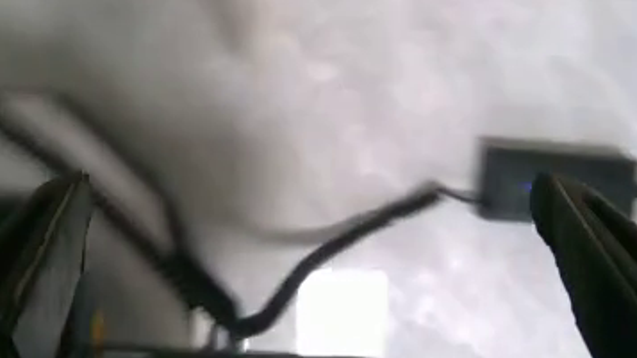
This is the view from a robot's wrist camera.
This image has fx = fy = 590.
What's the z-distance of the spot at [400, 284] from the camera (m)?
about 0.837 meters
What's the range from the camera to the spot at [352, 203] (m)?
about 0.818 meters
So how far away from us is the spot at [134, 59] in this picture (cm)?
about 77.2 centimeters
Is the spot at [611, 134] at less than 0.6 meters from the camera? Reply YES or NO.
NO
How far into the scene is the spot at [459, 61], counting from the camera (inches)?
about 32.3 inches
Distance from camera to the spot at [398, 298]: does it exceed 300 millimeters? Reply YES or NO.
YES
